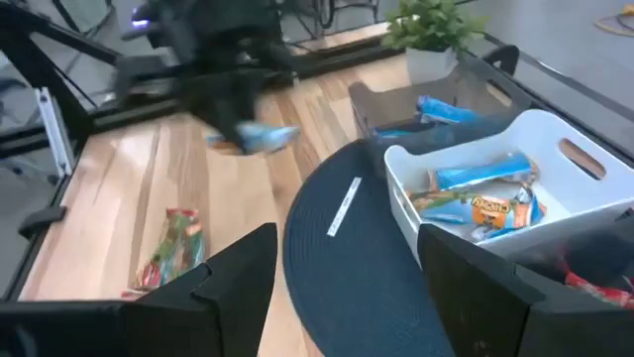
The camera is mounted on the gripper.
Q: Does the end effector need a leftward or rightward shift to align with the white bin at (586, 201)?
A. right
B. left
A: A. right
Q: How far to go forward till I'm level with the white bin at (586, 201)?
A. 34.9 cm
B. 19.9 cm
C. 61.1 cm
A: B. 19.9 cm
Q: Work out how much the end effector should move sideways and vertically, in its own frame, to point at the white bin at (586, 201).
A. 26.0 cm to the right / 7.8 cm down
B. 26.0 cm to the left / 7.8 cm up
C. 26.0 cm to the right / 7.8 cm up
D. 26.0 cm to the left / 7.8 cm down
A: A. 26.0 cm to the right / 7.8 cm down
